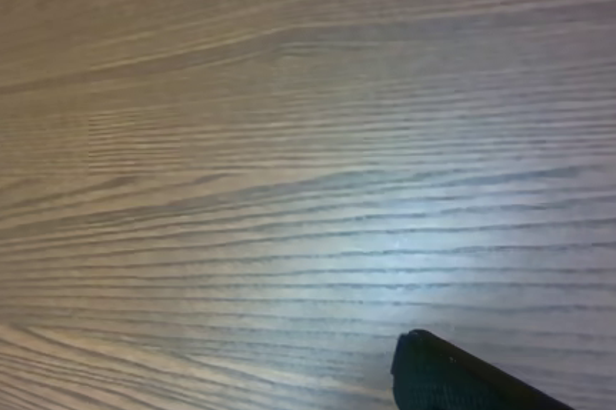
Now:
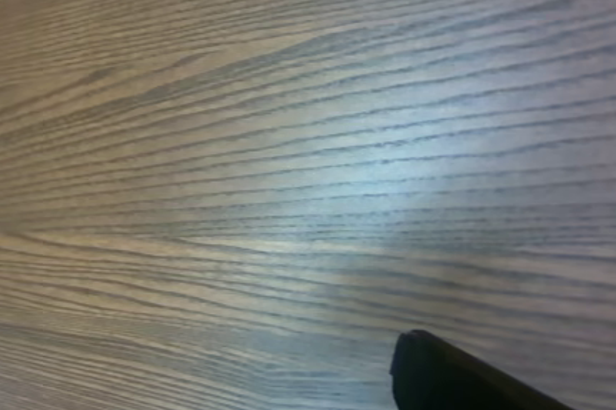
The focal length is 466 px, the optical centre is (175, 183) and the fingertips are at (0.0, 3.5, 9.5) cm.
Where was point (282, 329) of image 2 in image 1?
out of view
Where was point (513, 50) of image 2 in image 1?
[525, 210]
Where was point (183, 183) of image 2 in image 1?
[195, 299]
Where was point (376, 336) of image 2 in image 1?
out of view
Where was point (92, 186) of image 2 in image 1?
[103, 289]
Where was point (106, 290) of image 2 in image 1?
[106, 400]
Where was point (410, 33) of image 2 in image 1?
[426, 181]
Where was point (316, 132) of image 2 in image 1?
[330, 265]
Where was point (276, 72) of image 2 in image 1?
[294, 201]
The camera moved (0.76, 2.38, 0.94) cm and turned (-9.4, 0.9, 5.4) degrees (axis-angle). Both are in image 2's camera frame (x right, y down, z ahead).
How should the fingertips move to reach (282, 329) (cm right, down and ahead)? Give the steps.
Match in image 1: out of view, so can't triangulate
Estimated depth ≈ 27.1 cm
Right of the camera = (x − centre x) × depth ÷ focal length = (282 − 175) × 27.1 ÷ 466 = 6.2 cm
Down from the camera = (y − centre y) × depth ÷ focal length = (329 − 183) × 27.1 ÷ 466 = 8.5 cm
From the fingertips = (right, down, depth) − fingertips = (6.2, 8.5, 27.1) − (0.0, 3.5, 9.5) = (6.2, 5.0, 17.6) cm
Between the fingers? no
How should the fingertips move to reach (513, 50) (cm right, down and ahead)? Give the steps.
Match in image 1: (525, 210)
Lens distortion: small
Without the rotation = (525, 210) rotated by (9.4, -0.9, -5.4) degrees = (514, 101)
Parallax in y = 101 − 50 = 51 px
Pixels from centre = 101 − 183 = -82 px
Depth = (focal length × move down − pixels from centre × move ahead) ÷ parallax = (466 × 2.38 − (-82) × 0.94) ÷ 51 = (1109.08 − (-77.08)) ÷ 51 = 1186.16 ÷ 51 = 23.3 cm
Right of the camera ≈ 17.2 cm
Down from the camera ≈ -6.7 cm
From the fingertips = (right, down, depth) − fingertips = (17.2, -6.7, 23.3) − (0.0, 3.5, 9.5) = (17.2, -10.2, 13.8) cm
Between the fingers? no
